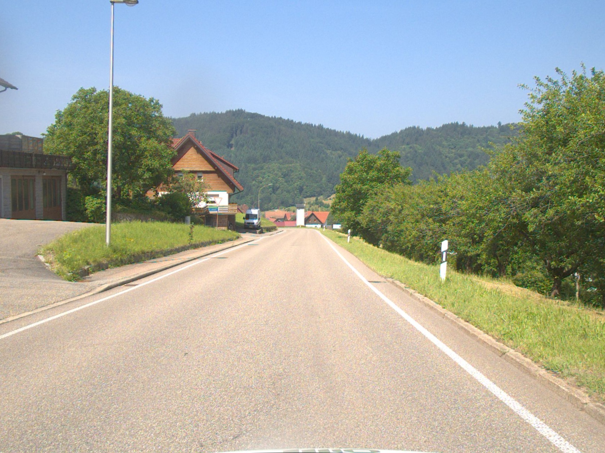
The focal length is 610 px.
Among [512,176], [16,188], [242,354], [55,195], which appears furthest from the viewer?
[55,195]

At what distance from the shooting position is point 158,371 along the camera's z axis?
6260 mm

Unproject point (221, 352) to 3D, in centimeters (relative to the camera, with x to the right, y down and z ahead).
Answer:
(-97, 143, 728)

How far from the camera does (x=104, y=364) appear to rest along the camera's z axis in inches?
260

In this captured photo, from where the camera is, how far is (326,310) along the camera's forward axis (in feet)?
35.8

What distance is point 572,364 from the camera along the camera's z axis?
6.15m

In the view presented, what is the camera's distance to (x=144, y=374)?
6311 mm

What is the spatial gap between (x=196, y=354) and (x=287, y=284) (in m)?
8.69

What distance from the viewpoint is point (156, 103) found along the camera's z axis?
187 feet

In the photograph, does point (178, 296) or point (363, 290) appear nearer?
point (178, 296)

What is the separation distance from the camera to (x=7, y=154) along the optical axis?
40.7 m

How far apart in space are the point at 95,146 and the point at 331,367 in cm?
5220

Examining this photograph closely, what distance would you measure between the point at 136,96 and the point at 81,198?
34.0ft

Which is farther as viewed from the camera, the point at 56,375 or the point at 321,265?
the point at 321,265

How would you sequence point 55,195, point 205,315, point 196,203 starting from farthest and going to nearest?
point 196,203
point 55,195
point 205,315

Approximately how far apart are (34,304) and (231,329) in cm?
490

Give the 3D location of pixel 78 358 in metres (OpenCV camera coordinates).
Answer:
(-2.54, 1.42, 6.91)

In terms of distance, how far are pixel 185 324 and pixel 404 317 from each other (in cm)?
355

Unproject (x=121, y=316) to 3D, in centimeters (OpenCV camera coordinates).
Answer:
(-303, 144, 1019)

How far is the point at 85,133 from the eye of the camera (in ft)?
168

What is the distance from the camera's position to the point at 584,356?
6294 millimetres

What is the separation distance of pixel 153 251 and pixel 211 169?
52049 mm

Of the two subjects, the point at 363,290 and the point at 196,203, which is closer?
the point at 363,290
